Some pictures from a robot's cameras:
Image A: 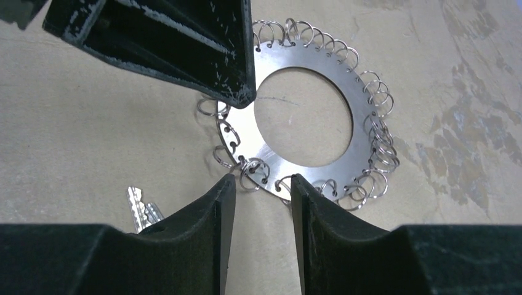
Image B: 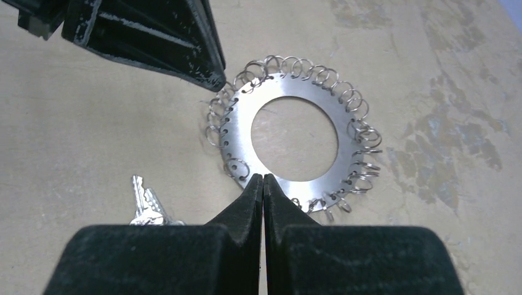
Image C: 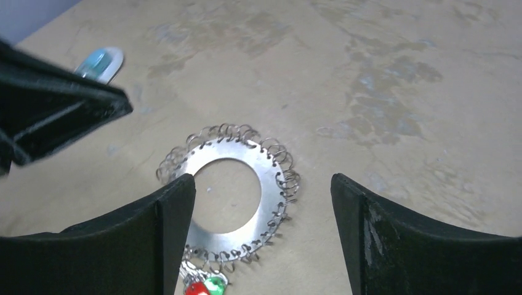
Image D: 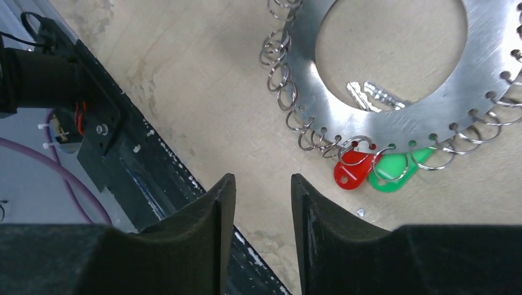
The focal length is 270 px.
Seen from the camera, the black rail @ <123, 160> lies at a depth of 12.1 in.
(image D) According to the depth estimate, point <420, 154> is 6.5 in from the camera.
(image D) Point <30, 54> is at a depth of 11.1 in.
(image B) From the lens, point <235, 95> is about 10.0 in away.
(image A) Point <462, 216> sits 9.2 in from the camera.
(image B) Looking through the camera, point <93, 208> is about 7.8 in away.
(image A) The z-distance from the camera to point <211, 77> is 4.7 in.
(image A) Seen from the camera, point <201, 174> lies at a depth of 7.0 in.
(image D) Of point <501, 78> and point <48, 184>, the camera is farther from point <48, 184>.
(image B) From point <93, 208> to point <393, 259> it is 8.8 in.
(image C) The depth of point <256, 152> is 12.4 in.
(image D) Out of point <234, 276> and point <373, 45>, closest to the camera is point <373, 45>.
